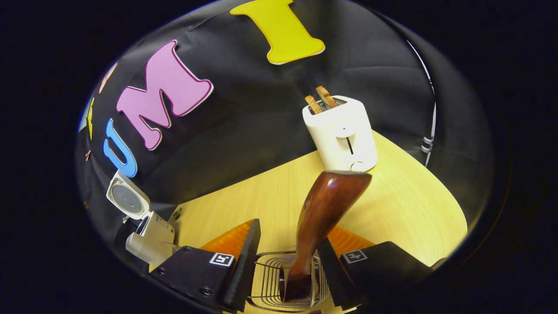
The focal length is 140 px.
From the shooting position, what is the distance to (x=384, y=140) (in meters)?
0.32

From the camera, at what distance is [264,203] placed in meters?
0.39

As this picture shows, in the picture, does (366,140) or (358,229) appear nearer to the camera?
(358,229)

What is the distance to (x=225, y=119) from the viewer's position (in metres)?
0.37

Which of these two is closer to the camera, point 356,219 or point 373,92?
point 356,219

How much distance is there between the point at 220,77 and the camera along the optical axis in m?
0.28

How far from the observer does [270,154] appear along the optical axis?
0.49m

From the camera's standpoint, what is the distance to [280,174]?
0.48 m

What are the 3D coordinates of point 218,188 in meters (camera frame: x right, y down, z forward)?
(-0.287, 0.147, 0.590)

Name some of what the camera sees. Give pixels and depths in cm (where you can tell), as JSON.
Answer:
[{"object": "pale wood-grain bench", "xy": [405, 205]}, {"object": "wire chopstick holder", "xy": [283, 283]}, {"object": "toaster", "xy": [342, 133], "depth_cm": 22.6}, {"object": "wooden spoon", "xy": [324, 213]}]

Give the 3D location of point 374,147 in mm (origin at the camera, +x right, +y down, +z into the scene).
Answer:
(205, -33, 253)

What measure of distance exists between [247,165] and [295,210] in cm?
28.1

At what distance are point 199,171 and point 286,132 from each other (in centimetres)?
38.6

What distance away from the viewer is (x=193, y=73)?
0.25 m

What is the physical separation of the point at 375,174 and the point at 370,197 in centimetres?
6.7

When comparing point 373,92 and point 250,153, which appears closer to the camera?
point 373,92

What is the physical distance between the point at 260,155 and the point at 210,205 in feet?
1.12

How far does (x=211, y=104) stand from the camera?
0.33 meters
